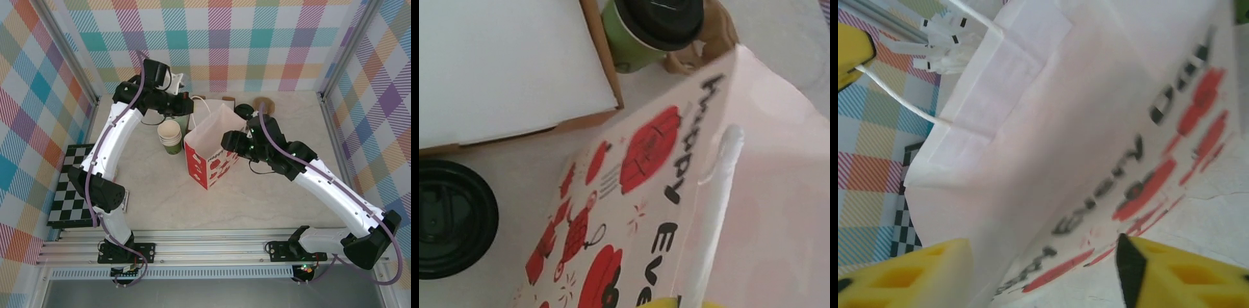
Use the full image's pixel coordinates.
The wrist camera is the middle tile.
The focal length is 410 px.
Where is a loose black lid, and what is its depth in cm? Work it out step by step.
Position in the image: (429, 219)
Endpoints: (429, 159), (429, 279)
Apparent span = 279 − 159 = 120 px
Real span ≈ 9.1 cm
Distance from the camera = focal length × real span ÷ apparent span = 410 × 9.1 ÷ 120 = 31.1 cm
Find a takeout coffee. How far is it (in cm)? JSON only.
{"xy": [653, 8], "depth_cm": 34.1}
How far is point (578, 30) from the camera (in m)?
0.389
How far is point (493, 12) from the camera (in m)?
0.350
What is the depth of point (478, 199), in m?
0.331
